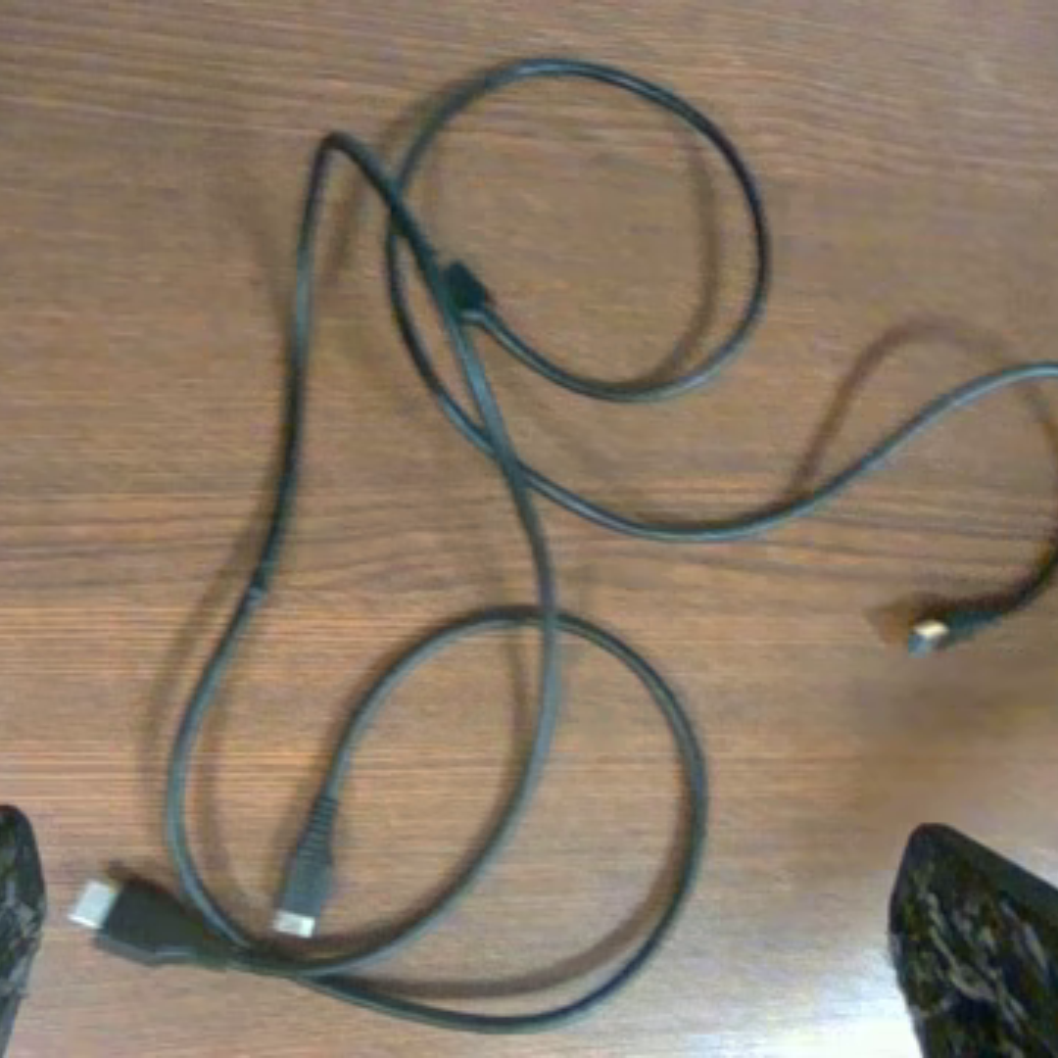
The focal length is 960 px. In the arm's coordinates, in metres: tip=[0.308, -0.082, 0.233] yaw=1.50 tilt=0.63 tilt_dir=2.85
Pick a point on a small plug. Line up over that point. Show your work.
Small plug: pixel (312, 862)
Going straight down, the gripper lands at: (370, 731)
Offset right in the image ≈ -0.018 m
Offset up in the image ≈ -0.043 m
Image right, in the arm's axes = (cos(yaw), sin(yaw)) = (cos(1.50), sin(1.50)) = (0.071, 0.997)
Image up, in the arm's axes = (-sin(yaw), cos(yaw)) = (-0.997, 0.071)
Move = offset right × image right + offset up × image up = -0.018 × (0.071, 0.997) + (-0.043) × (-0.997, 0.071) = (0.042, -0.021) m
Goal = tip + move = (0.308, -0.082) + (0.042, -0.021) = (0.350, -0.103) m
Distance to move = √(0.042² + (-0.021)²) = 0.047 m
Lined up before the move (within 0.02 m)? 0.047 ≥ 0.02, so no
